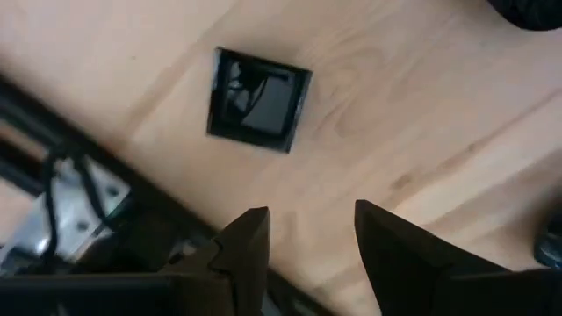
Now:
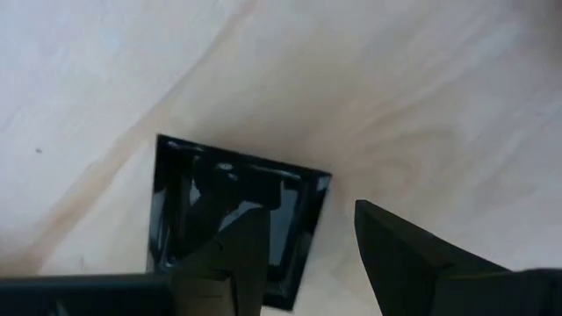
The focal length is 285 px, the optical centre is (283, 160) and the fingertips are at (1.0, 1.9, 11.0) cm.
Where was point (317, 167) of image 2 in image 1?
[305, 68]
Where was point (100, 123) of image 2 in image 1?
[173, 38]
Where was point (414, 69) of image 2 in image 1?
[361, 10]
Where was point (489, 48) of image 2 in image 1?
out of view
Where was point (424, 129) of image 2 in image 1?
[365, 48]
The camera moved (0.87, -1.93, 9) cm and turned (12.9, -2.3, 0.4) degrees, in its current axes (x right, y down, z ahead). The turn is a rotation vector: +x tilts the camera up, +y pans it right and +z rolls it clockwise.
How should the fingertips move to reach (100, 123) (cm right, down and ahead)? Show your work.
In image 1: (173, 38)
Lens distortion: small
Without the rotation = (173, 38) rotated by (-12.9, 2.3, -0.4) degrees = (192, 110)
Disparity in x = 192 - 100 = 92 px
Pixels from centre = 192 - 283 = -91 px
Depth = (focal length · move right - pixels from centre · move ahead) / disparity = (285 · 0.87 - (-91) · 9) / 92 = (247.95 - (-819)) / 92 = 1066.95 / 92 = 11.6 cm
Right of the camera = (x - centre x) · depth / focal length = (100 - 283) · 11.6 / 285 = -7.4 cm
Down from the camera = (y - centre y) · depth / focal length = (123 - 160) · 11.6 / 285 = -1.5 cm
Offset = (right, down, depth) - fingertips = (-7.4, -1.5, 11.6) - (1.0, 1.9, 11.0) = (-8.4, -3.4, 0.6) cm
Would the fingertips close on that exact spot? no
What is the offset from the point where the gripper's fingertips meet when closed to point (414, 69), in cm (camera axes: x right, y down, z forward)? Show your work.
In image 1: (361, 10)
Lens distortion: small
Without the rotation = (361, 10) rotated by (-12.9, 2.3, -0.4) degrees = (365, 83)
Disparity in x = 365 - 414 = -49 px
Pixels from centre = 365 - 283 = 82 px
Depth = (focal length · move right - pixels from centre · move ahead) / disparity = (285 · 0.87 - 82 · 9) / (-49) = (247.95 - 738) / (-49) = -490.05 / (-49) = 10.0 cm
Right of the camera = (x - centre x) · depth / focal length = (414 - 283) · 10.0 / 285 = 4.6 cm
Down from the camera = (y - centre y) · depth / focal length = (69 - 160) · 10.0 / 285 = -3.2 cm
Offset = (right, down, depth) - fingertips = (4.6, -3.2, 10.0) - (1.0, 1.9, 11.0) = (3.6, -5.1, -1.0) cm
Would the fingertips close on that exact spot? no
